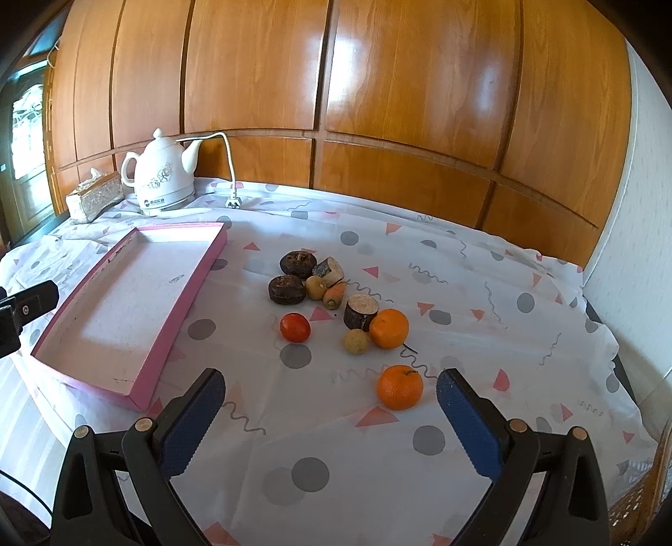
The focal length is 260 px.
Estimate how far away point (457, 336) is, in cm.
29.1
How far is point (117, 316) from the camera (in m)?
0.238
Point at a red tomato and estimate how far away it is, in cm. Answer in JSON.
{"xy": [295, 326], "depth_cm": 25.0}
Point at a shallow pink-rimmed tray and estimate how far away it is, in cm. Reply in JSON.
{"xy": [136, 277], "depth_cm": 29.5}
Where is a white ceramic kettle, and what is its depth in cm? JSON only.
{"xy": [164, 169], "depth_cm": 43.3}
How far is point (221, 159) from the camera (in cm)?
54.9
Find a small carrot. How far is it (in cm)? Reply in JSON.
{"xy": [332, 298], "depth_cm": 29.8}
